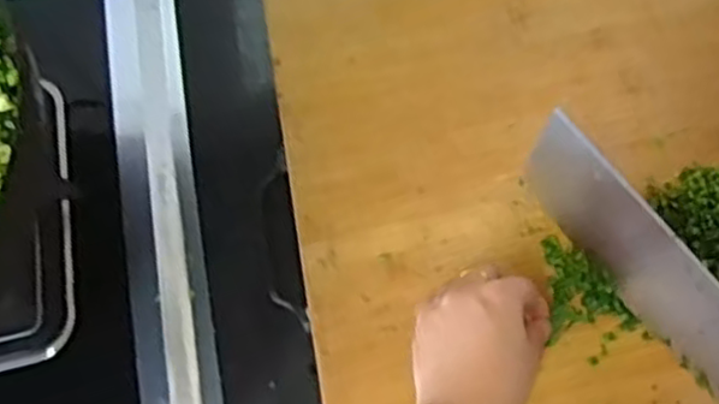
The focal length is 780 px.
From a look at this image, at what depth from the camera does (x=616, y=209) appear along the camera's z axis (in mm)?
394

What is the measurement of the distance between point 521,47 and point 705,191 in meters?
0.166

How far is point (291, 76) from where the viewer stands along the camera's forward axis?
0.575 m

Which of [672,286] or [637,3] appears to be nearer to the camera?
[672,286]

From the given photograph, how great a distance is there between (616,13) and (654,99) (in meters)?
0.076

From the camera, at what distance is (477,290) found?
406 millimetres

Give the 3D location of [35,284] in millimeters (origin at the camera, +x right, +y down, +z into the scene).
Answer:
(-195, 53, 543)

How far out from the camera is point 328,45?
0.575m

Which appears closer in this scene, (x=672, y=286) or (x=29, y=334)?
(x=672, y=286)

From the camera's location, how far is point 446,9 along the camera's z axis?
0.566 m

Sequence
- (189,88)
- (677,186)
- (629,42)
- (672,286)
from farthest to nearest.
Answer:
(189,88), (629,42), (677,186), (672,286)

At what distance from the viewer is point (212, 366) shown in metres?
0.525

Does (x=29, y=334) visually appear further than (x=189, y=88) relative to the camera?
No

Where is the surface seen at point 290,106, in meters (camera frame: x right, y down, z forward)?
(-0.043, -0.065, 0.567)

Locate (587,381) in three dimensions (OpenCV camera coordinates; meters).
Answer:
(0.139, 0.110, 0.455)

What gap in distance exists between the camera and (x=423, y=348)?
414mm

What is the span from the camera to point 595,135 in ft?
1.676

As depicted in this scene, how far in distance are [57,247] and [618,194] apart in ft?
1.214

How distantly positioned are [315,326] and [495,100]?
194 millimetres

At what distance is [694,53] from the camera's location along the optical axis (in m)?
0.519

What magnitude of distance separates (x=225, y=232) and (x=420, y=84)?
16.7 cm

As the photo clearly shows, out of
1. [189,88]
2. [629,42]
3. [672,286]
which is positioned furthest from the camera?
[189,88]

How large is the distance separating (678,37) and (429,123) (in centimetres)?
18.8
